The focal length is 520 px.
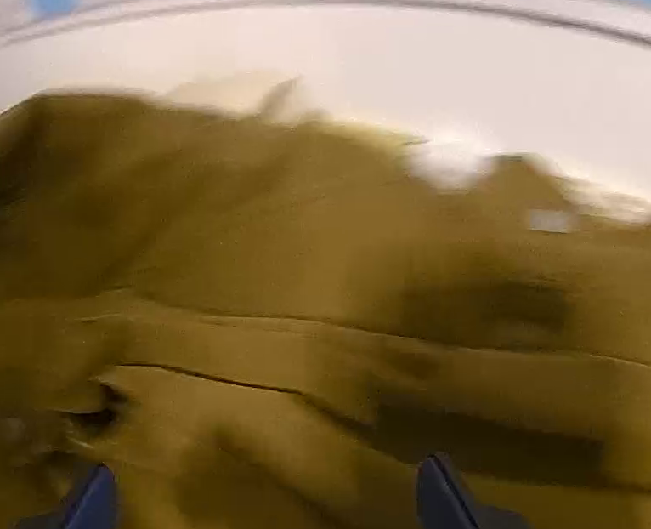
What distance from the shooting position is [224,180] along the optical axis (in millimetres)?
241

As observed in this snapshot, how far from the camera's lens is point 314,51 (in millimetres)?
354

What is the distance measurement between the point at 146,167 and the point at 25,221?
0.07m

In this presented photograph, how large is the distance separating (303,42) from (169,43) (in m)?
0.15

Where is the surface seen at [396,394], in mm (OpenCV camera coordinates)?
(23, 40, 163)

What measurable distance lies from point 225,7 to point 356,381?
324 mm

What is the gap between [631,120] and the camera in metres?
0.25

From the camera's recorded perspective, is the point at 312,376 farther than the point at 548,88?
No

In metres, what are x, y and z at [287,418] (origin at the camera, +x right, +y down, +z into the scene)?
(-0.012, 0.050, 0.166)

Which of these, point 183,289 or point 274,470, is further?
point 183,289

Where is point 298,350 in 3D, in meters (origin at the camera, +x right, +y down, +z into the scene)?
(-0.009, 0.029, 0.174)

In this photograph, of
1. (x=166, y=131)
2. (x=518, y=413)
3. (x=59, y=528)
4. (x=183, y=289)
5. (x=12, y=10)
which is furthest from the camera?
(x=12, y=10)

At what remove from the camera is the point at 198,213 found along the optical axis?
0.23m

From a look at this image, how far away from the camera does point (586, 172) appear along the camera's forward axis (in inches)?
11.10

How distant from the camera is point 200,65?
0.43m

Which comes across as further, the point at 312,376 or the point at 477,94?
the point at 477,94

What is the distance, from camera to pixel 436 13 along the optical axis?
0.28m

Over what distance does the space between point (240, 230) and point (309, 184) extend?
0.131 feet

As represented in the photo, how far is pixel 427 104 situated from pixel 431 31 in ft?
0.16

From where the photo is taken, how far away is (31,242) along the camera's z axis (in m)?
0.23

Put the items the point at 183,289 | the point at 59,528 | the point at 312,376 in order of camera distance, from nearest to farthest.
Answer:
the point at 59,528
the point at 312,376
the point at 183,289

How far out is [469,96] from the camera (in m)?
0.30

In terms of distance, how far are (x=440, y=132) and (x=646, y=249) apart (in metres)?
0.17
